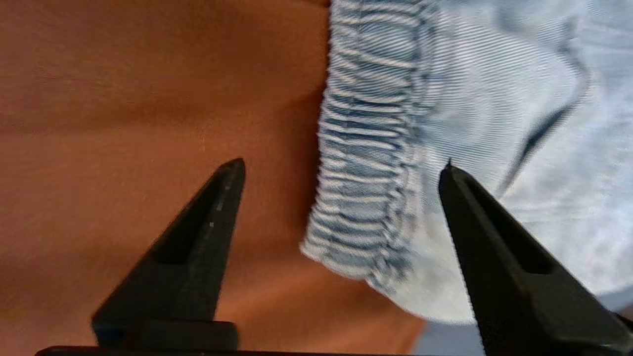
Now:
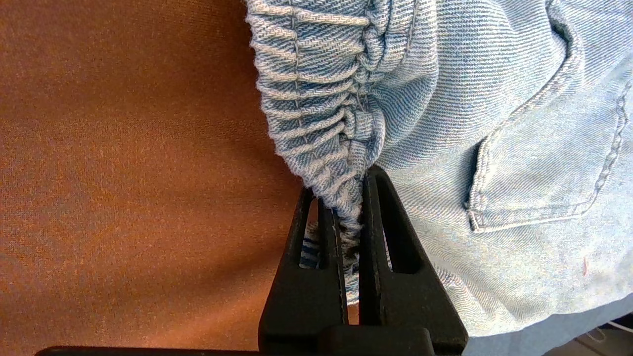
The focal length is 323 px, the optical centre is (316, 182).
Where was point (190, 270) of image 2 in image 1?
[270, 244]
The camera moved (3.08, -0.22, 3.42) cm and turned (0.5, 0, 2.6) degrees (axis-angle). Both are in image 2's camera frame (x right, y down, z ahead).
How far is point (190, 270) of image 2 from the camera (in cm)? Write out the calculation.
Match in image 1: (270, 244)
Lens distortion: small
With the camera's turn undone = (270, 244) rotated by (-0.5, 0, -2.6) degrees = (273, 249)
Shift in x = 273 - 190 = 83 px
Pixels from centre = 273 - 316 = -43 px
Depth = (focal length * move right - pixels from centre * move ahead) / shift = (323 * 3.08 - (-43) * 3.42) / 83 = (994.84 - (-147.06)) / 83 = 1141.9 / 83 = 13.8 cm
